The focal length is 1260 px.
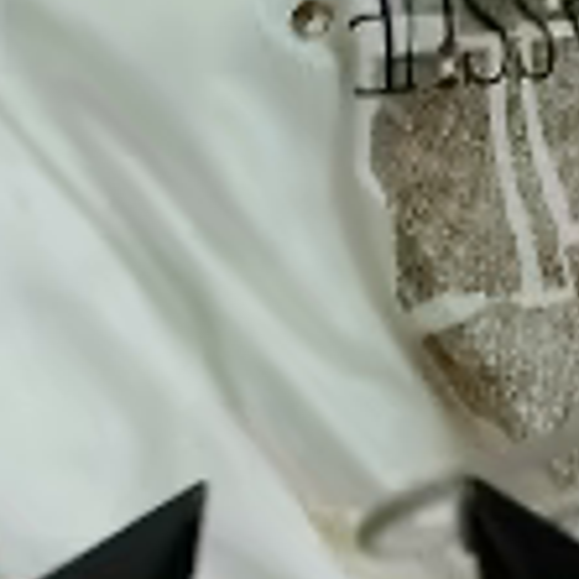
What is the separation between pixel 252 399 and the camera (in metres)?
0.42

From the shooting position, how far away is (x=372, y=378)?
44.5 centimetres

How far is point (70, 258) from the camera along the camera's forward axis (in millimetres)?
408

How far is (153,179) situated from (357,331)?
0.294 feet

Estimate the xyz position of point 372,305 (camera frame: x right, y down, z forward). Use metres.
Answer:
(0.030, 0.006, 0.452)

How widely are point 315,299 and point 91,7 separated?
0.412 feet

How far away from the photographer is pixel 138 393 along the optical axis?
409mm

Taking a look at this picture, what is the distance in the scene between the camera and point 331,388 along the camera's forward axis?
1.437 feet

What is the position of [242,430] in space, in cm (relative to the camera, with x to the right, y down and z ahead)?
(-1.6, 4.8, 42.1)

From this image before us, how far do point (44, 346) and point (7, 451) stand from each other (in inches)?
1.38

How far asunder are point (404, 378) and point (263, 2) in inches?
5.68

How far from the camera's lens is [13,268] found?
399mm

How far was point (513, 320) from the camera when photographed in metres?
0.47

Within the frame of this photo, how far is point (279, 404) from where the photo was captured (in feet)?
1.41

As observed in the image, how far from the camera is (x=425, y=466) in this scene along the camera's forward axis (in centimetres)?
44.4

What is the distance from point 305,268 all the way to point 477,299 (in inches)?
2.66

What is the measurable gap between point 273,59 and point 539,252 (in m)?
0.12

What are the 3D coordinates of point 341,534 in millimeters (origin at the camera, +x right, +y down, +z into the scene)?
(18, 84, 427)
